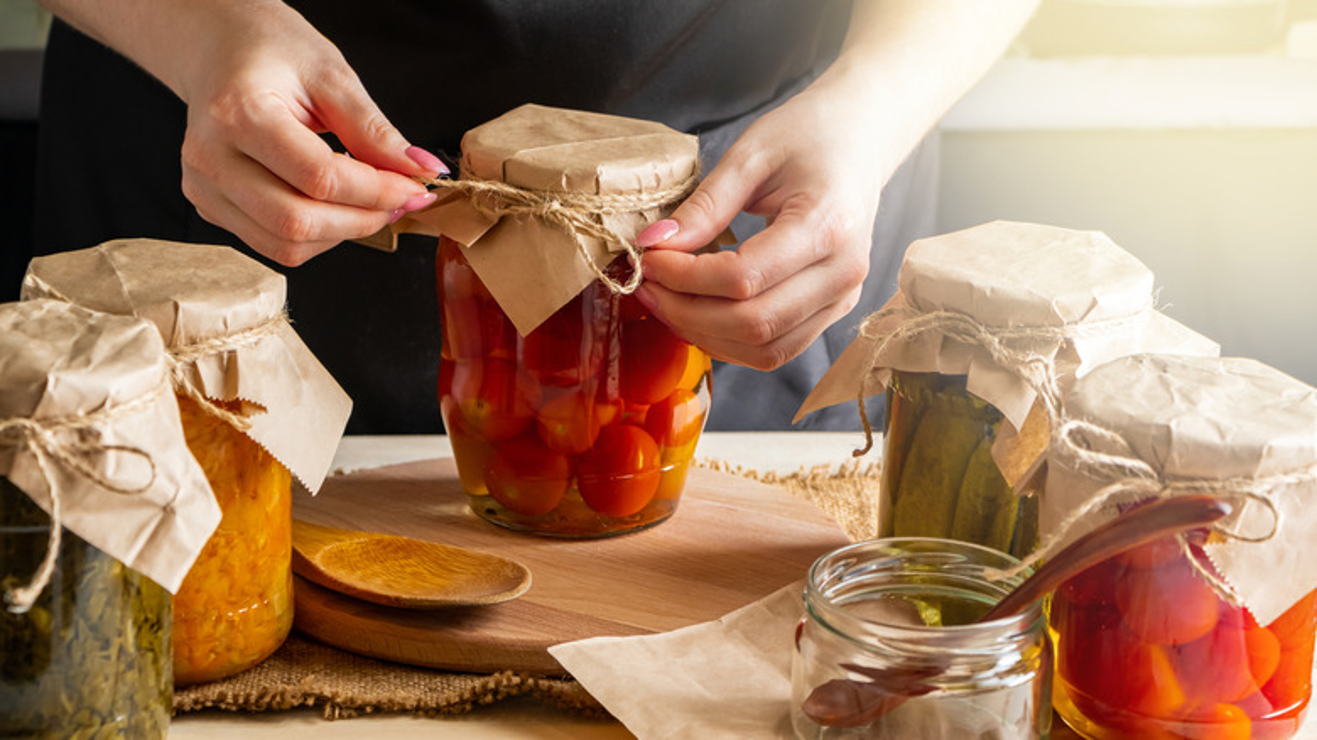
The physical width of the glass jar at (568, 408) comes out to four inches.
Measured from the camera, the glass jar at (568, 408) is thirty-three inches away.
As the crow flies, the brown paper jar cover at (213, 316) to the glass jar at (568, 408) is six inches.
